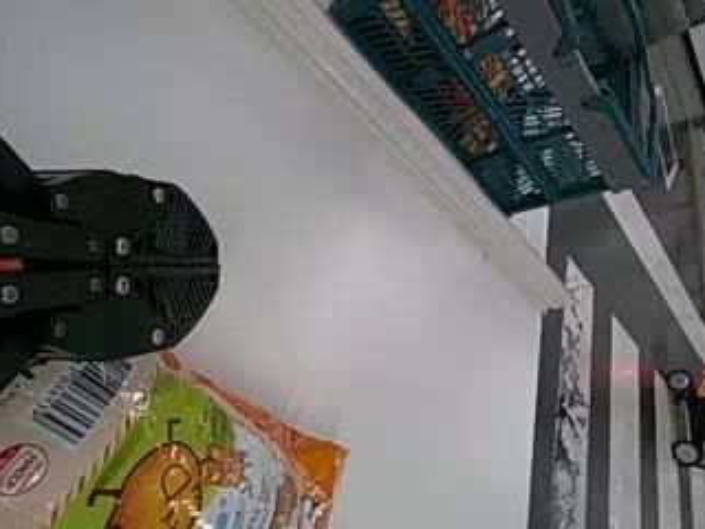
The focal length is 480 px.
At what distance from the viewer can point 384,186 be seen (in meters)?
0.41

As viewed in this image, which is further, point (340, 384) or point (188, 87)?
point (340, 384)

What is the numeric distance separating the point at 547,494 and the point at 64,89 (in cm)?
237.4

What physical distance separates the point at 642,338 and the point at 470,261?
12.115 ft

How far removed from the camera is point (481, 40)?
0.36 meters

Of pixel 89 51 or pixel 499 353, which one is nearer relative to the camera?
pixel 89 51

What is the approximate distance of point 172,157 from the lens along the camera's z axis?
10.93 inches

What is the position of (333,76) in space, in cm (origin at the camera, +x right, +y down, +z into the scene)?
(-1.4, -14.4, 36.5)

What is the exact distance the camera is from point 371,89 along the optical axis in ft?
1.21

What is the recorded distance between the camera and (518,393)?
0.51 m

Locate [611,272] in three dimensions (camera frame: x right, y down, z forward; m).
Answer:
(1.788, 0.053, 3.238)

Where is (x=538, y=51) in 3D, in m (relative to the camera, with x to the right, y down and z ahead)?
(0.142, -0.163, 0.358)

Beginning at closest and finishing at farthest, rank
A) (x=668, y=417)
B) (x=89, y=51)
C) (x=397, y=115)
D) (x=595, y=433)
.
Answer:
1. (x=89, y=51)
2. (x=397, y=115)
3. (x=595, y=433)
4. (x=668, y=417)

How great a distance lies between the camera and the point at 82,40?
0.25 m

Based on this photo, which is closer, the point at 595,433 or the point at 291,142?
the point at 291,142

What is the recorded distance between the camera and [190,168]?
0.28 meters

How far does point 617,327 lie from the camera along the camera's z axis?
3.15 meters

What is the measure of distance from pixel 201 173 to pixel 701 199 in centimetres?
793.9

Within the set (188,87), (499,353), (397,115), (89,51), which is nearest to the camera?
(89,51)

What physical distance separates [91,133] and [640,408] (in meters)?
3.79

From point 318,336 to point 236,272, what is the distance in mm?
75

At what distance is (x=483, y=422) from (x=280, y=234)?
278 millimetres

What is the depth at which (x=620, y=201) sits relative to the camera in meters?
3.66
